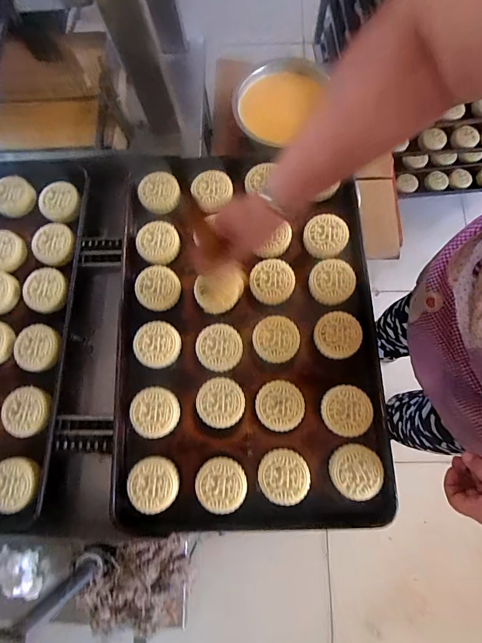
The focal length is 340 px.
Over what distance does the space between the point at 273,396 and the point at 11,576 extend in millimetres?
463

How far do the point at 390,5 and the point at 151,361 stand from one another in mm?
490

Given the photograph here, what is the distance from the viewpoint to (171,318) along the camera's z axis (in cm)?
56.8

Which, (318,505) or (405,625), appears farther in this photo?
(405,625)

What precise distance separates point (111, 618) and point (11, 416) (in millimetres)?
319

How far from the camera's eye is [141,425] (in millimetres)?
499

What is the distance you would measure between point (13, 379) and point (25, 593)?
12.16 inches

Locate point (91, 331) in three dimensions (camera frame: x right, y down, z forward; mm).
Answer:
(-266, 18, 601)

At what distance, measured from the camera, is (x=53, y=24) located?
54.0 centimetres

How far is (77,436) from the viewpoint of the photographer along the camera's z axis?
0.531 metres

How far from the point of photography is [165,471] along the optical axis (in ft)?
1.590

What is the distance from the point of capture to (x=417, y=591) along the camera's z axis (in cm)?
106.2

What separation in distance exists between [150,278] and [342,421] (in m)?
0.374

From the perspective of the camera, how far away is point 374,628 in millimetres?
1051

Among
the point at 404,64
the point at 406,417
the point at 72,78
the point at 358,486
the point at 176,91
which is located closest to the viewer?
the point at 404,64

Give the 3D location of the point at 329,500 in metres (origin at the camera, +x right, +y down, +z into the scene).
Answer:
(0.127, 0.258, 0.486)

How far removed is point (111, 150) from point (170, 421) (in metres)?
0.483

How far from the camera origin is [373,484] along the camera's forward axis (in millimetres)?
466

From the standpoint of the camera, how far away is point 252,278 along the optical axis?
545mm

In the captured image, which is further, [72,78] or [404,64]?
[72,78]

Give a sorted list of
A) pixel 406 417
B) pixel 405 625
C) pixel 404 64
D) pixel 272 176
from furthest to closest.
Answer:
pixel 405 625, pixel 406 417, pixel 272 176, pixel 404 64

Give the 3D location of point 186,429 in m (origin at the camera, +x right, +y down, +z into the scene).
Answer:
(-0.083, 0.165, 0.517)

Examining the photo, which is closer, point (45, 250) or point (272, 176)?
point (272, 176)
